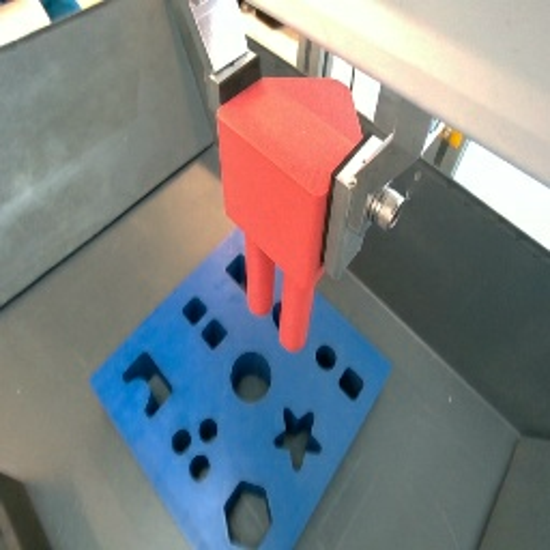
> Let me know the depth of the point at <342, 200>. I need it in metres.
About 0.109 metres from the camera.
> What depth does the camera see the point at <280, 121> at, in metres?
0.127 metres from the camera.
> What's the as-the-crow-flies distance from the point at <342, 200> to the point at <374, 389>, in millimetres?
Straight line: 275 millimetres.
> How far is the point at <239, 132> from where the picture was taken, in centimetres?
Roughly 12.4 centimetres.
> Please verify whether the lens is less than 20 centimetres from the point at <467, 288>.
no
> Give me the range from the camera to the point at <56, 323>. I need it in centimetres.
That's 42.0 centimetres.
